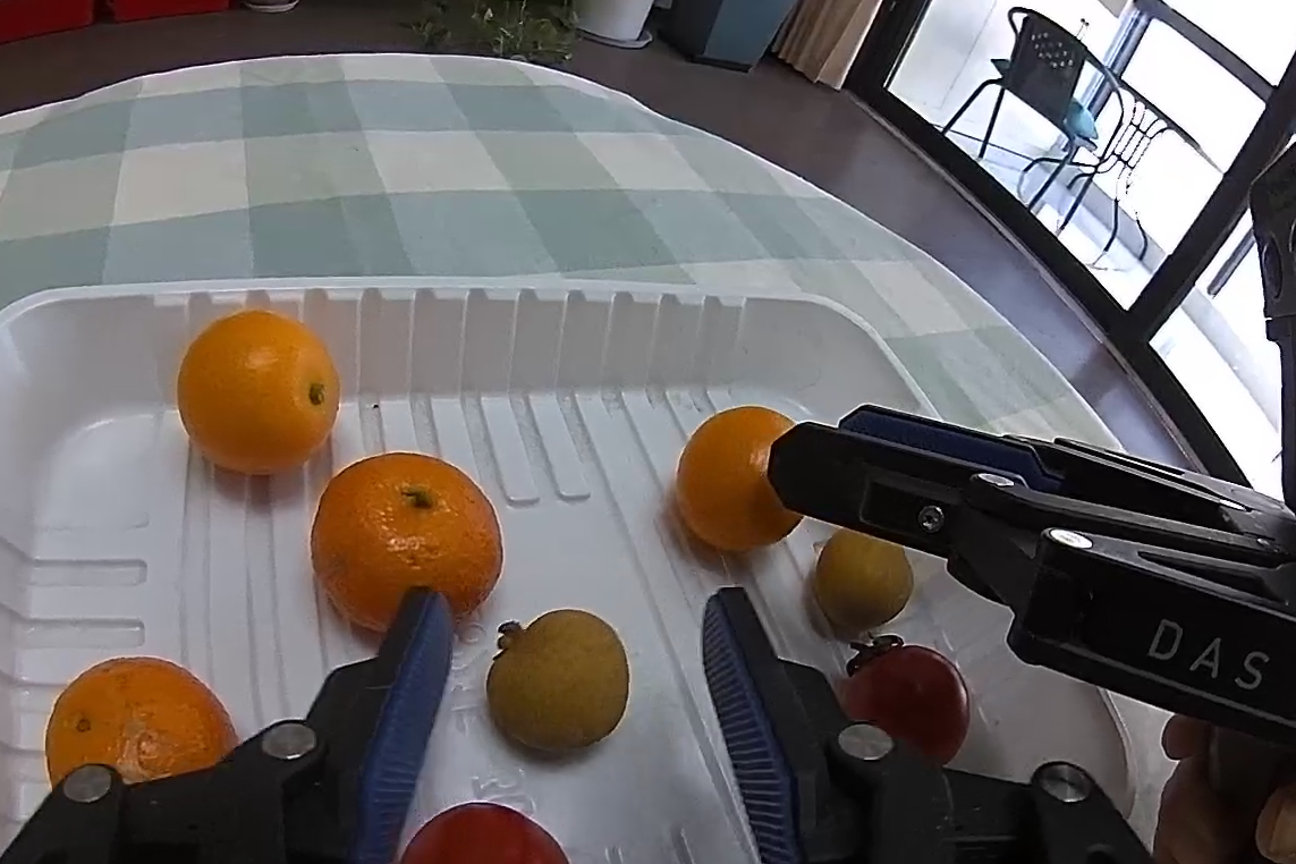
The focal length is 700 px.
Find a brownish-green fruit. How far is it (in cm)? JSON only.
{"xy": [555, 672], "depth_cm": 13.3}
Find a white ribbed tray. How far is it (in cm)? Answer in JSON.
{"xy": [70, 534], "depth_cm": 14.2}
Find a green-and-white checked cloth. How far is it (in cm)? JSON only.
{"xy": [303, 166], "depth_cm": 26.8}
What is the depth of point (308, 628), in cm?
14.8
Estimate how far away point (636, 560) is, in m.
0.184
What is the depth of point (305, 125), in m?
0.291
